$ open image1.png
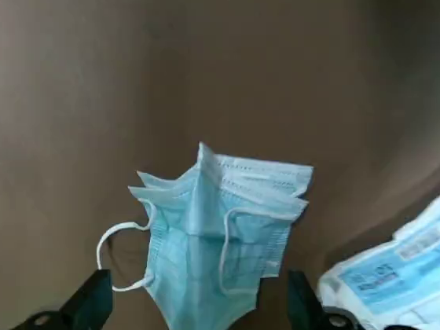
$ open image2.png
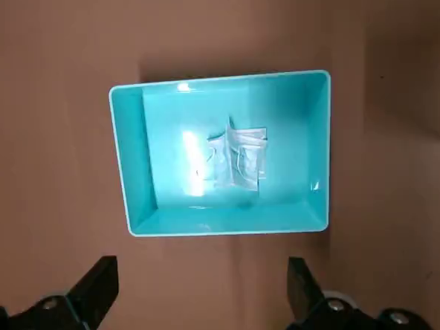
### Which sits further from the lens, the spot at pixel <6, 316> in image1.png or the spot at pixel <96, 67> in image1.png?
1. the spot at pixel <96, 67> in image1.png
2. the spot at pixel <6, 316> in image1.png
2

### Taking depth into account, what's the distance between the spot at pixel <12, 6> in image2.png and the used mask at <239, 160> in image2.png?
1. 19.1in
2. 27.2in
1

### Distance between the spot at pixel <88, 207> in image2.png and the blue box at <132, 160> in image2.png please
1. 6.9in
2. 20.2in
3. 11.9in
1

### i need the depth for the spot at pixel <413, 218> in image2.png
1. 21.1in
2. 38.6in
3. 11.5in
1

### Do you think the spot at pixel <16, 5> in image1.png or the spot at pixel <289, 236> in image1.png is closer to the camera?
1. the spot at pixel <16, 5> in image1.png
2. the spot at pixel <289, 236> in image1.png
1

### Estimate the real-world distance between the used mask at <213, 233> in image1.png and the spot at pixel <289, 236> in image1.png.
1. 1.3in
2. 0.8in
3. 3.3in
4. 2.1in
4

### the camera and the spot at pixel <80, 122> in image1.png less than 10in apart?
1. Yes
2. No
1

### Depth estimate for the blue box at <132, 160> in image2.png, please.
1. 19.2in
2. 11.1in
1

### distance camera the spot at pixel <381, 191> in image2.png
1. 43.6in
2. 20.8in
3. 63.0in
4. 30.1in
2

